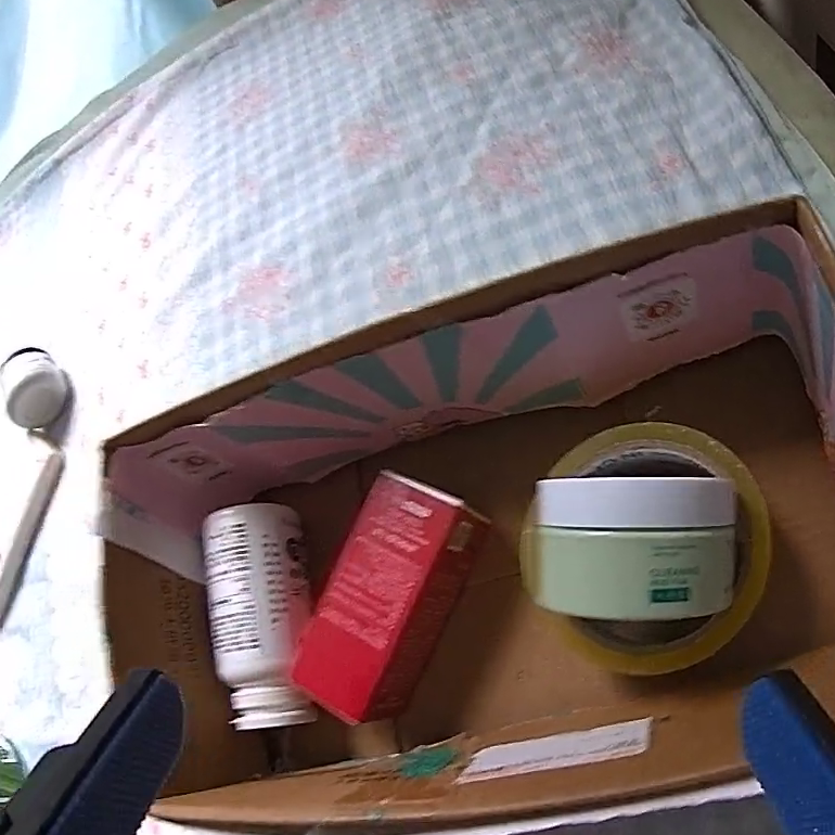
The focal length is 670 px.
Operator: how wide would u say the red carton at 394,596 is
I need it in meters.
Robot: I'd put it at 0.056m.
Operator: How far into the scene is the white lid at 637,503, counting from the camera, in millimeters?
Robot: It's 198mm away.
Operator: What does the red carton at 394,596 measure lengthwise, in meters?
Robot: Somewhere around 0.108m.
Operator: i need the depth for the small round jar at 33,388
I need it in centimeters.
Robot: Approximately 42.9cm.
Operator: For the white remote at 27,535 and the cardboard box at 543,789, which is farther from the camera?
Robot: The white remote, by depth.
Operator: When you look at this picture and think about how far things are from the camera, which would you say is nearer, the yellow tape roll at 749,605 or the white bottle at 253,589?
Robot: The yellow tape roll.
